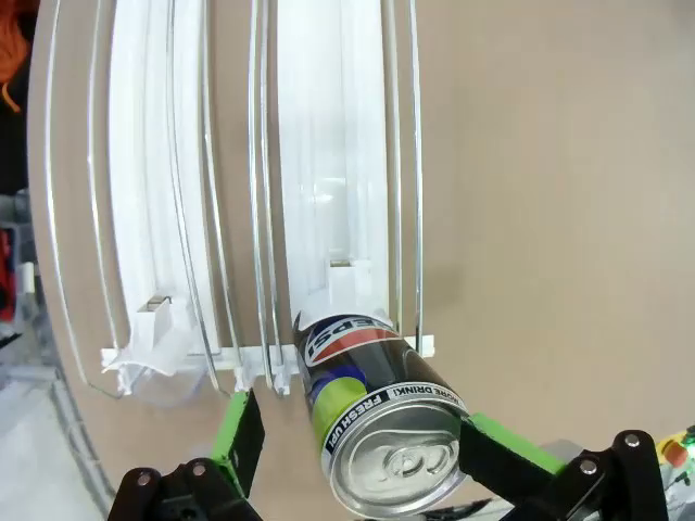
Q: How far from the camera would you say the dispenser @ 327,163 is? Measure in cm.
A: Estimated at 23.6 centimetres.
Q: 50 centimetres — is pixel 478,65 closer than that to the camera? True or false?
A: True
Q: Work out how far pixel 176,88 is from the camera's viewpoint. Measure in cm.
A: 21.8 centimetres.
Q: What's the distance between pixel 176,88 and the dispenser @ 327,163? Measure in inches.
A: Close to 4.4 inches.
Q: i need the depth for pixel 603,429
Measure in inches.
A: 12.4 inches from the camera.
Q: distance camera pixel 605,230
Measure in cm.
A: 26.6 centimetres, roughly.
